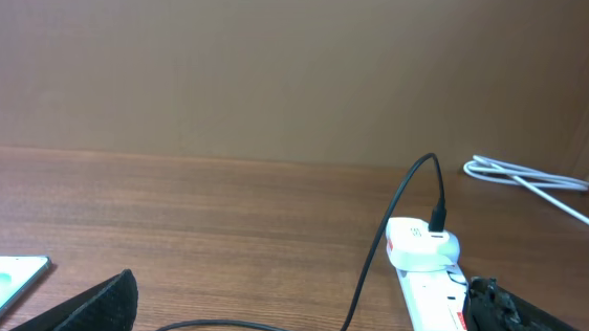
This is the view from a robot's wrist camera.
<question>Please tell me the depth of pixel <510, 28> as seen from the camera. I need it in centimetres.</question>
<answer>about 53.8 centimetres</answer>
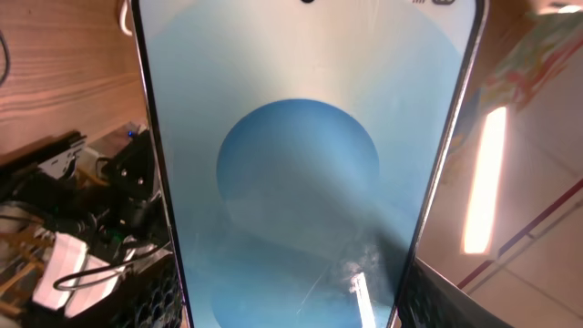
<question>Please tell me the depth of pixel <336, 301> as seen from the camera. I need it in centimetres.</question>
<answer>about 8.9 centimetres</answer>
